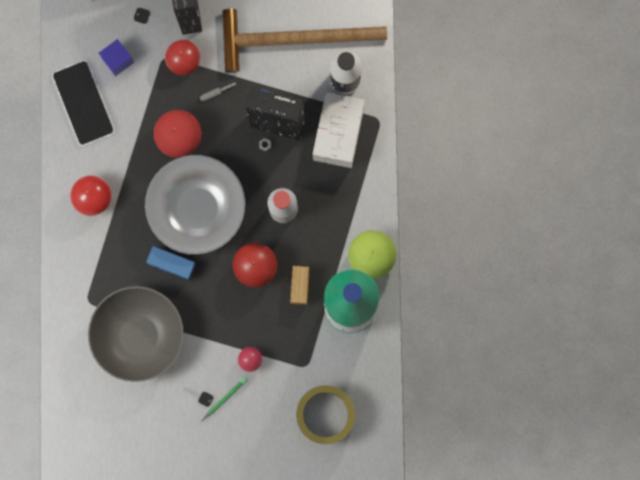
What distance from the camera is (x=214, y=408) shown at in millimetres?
2933

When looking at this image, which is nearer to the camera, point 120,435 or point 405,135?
point 120,435

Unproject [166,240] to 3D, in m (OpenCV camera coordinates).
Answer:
(-0.264, 0.001, 2.936)

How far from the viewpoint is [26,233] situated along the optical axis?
154.75 inches

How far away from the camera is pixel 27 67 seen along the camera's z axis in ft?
13.049

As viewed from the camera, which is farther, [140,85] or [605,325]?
[605,325]

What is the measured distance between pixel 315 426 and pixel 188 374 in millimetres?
237

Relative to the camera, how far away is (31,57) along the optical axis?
13.058 ft

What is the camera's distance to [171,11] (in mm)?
3026

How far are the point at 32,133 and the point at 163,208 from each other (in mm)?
1082

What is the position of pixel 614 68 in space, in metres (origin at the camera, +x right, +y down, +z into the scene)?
(0.684, -0.398, 3.968)

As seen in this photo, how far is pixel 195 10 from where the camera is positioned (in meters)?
2.872

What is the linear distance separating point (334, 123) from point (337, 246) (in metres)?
0.215

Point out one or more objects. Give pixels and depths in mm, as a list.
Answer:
- box [338, 130]: 2936 mm
- block [299, 285]: 2928 mm

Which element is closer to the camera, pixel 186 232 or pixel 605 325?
pixel 186 232

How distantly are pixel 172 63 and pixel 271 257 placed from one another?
381 millimetres

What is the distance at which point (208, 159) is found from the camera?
294.4cm

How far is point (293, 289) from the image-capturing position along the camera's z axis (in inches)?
115.25
